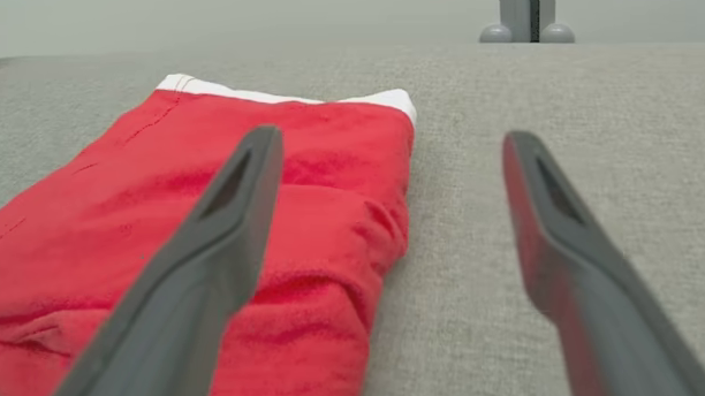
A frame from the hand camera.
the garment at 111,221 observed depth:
20.7 centimeters
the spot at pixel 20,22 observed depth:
92.5 centimeters
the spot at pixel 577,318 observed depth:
7.4 centimeters
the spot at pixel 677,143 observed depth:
24.7 centimeters
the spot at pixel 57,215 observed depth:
21.4 centimeters
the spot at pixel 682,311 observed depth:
18.4 centimeters
